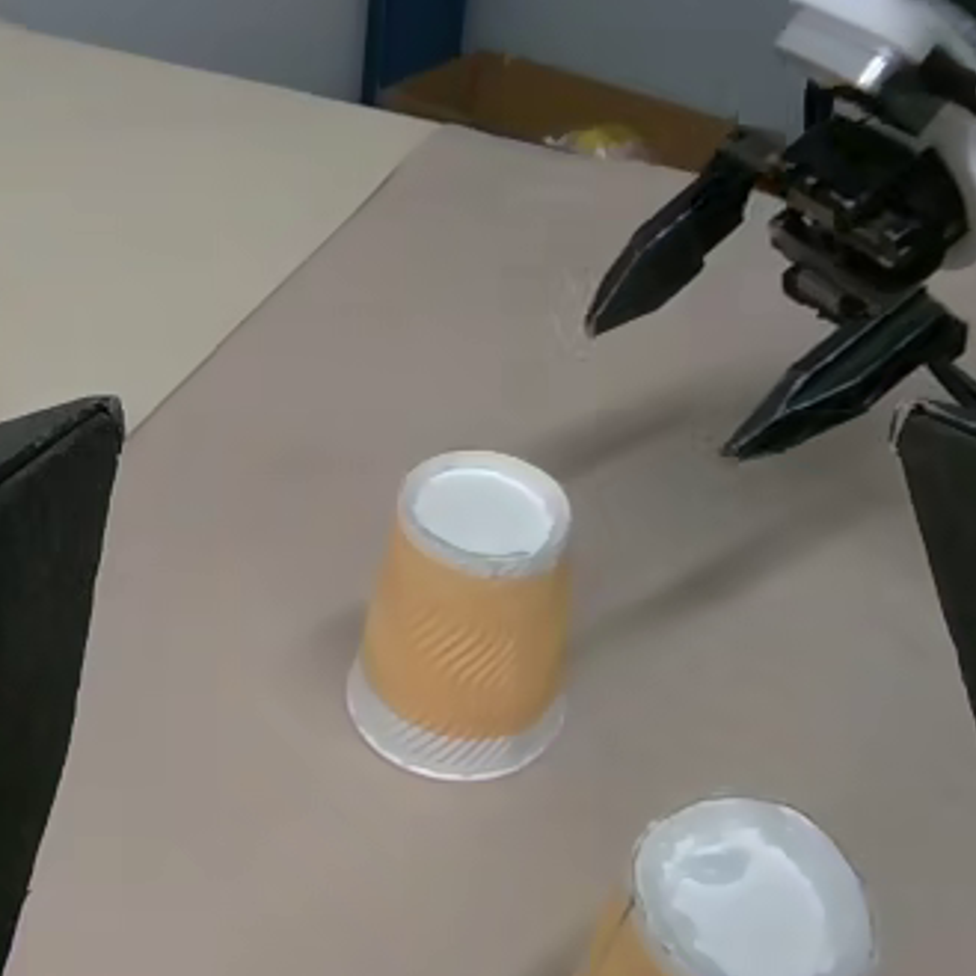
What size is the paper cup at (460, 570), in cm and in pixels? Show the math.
Real span ≈ 9.9 cm
Edge pixels: (452, 779), (465, 453)
Apparent span = √((465 − 452)² + (779 − 453)²) = 326 px
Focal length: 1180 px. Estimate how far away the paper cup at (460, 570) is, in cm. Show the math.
Depth = focal length × real span ÷ apparent span = 1180 × 9.9 ÷ 326 = 35.8 cm
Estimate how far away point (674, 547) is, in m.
0.456
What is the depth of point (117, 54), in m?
0.863
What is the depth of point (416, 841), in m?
0.339
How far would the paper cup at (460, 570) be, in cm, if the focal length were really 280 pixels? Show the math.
Depth = focal length × real span ÷ apparent span = 280 × 9.9 ÷ 326 = 8.5 cm
